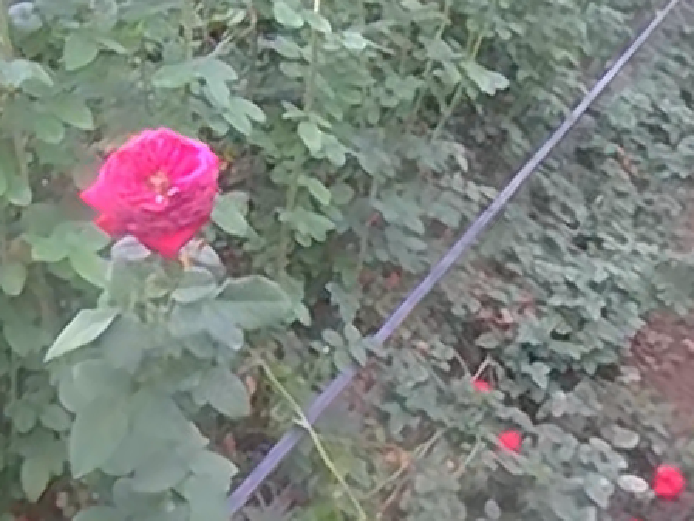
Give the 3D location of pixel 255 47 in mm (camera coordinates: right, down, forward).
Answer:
(-150, -353, 1569)

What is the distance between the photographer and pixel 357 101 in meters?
1.658

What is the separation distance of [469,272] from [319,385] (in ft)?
2.765

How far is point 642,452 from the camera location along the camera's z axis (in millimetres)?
2240

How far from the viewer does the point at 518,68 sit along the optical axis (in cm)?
229.6

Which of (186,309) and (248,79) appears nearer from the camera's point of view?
(186,309)

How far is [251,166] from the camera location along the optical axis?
164.8cm

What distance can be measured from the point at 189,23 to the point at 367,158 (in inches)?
21.63

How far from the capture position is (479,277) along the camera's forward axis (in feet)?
7.511

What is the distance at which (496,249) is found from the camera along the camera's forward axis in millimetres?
2367

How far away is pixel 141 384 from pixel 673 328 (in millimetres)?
2346

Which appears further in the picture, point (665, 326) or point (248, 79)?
point (665, 326)

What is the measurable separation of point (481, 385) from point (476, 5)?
0.777 metres

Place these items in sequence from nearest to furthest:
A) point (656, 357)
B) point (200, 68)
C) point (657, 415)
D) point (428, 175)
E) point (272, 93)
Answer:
1. point (200, 68)
2. point (272, 93)
3. point (428, 175)
4. point (657, 415)
5. point (656, 357)

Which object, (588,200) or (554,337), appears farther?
(588,200)

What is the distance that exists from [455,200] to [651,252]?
773mm

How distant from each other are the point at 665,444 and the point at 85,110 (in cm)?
166.2

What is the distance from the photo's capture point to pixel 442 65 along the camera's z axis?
5.503ft

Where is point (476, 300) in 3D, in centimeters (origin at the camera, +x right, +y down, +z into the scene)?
(29.3, 9.0, 221.7)

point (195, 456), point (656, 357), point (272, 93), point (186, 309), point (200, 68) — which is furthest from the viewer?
point (656, 357)

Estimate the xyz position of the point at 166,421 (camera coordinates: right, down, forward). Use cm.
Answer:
(-15.4, 13.7, 81.8)

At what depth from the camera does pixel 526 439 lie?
6.503 feet

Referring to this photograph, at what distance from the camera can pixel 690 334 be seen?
111.19 inches
